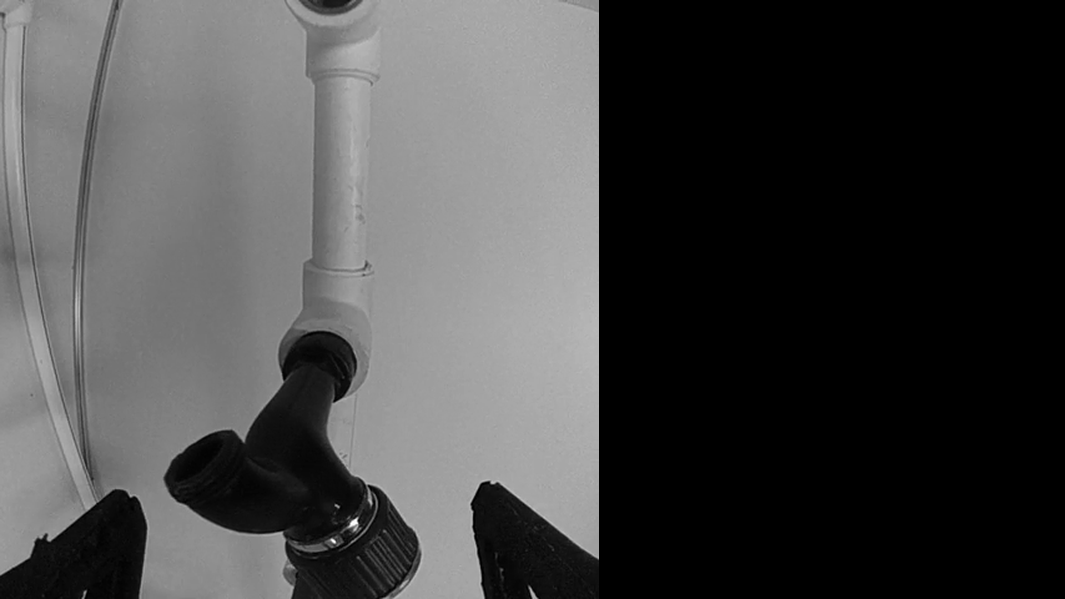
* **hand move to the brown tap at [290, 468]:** Left by 6 millimeters, up by 9 millimeters, forward by 7 millimeters
